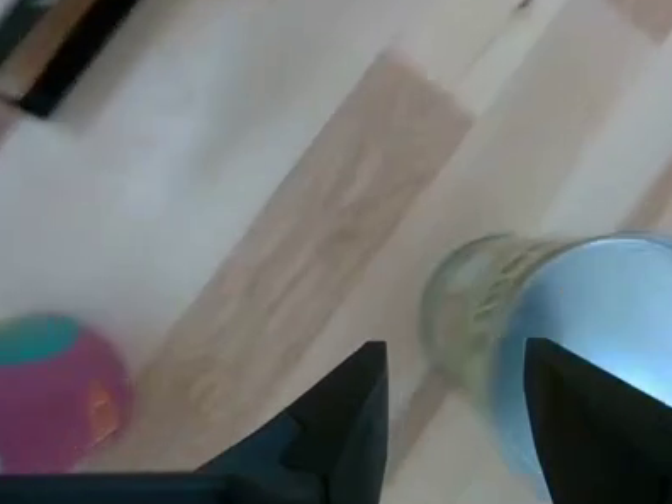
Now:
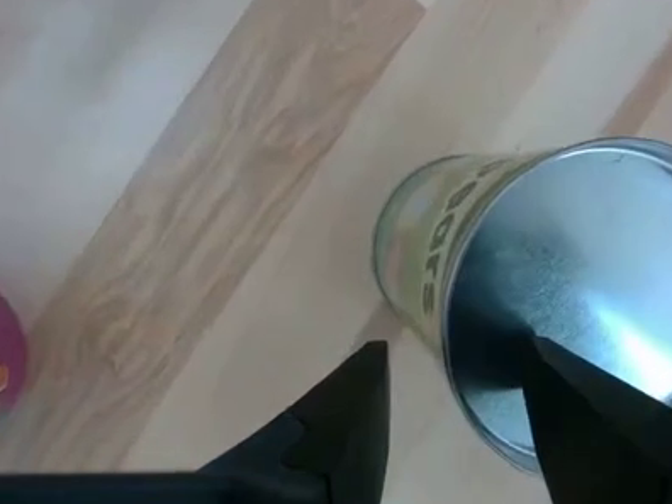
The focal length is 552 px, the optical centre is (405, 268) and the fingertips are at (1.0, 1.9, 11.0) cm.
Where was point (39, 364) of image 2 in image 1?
[141, 410]
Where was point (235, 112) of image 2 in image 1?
[314, 202]
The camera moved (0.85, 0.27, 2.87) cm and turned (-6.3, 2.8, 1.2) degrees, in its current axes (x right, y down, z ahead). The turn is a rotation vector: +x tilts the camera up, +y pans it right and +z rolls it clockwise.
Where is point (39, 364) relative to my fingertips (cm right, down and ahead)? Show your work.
Match in image 1: (141, 410)
Lens distortion: small
Without the rotation = (141, 410) rotated by (6.3, -2.8, -1.2) degrees = (116, 355)
Parallax in x = 116 - 39 = 77 px
Pixels from centre = 116 - 405 = -289 px
Depth = (focal length · move right - pixels from centre · move ahead) / parallax = (552 · 0.85 - (-289) · 2.87) / 77 = (469.2 - (-829.43)) / 77 = 1298.63 / 77 = 16.9 cm
Right of the camera ≈ -11.4 cm
Down from the camera ≈ 3.0 cm
Offset = (right, down, depth) - fingertips = (-11.4, 3.0, 16.9) - (1.0, 1.9, 11.0) = (-12.4, 1.1, 5.9) cm
Would closing now pinch that exact spot? no
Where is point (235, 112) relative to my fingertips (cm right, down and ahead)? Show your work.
Match in image 1: (314, 202)
Lens distortion: small
Without the rotation = (314, 202) rotated by (6.3, -2.8, -1.2) degrees = (282, 141)
Parallax in x = 282 - 235 = 47 px
Pixels from centre = 282 - 405 = -123 px
Depth = (focal length · move right - pixels from centre · move ahead) / parallax = (552 · 0.85 - (-123) · 2.87) / 47 = (469.2 - (-353.01)) / 47 = 822.21 / 47 = 17.5 cm
Right of the camera = (x - centre x) · depth / focal length = (235 - 405) · 17.5 / 552 = -5.4 cm
Down from the camera = (y - centre y) · depth / focal length = (112 - 268) · 17.5 / 552 = -4.9 cm
Offset = (right, down, depth) - fingertips = (-5.4, -4.9, 17.5) - (1.0, 1.9, 11.0) = (-6.4, -6.8, 6.5) cm
Would closing now pinch that exact spot? no
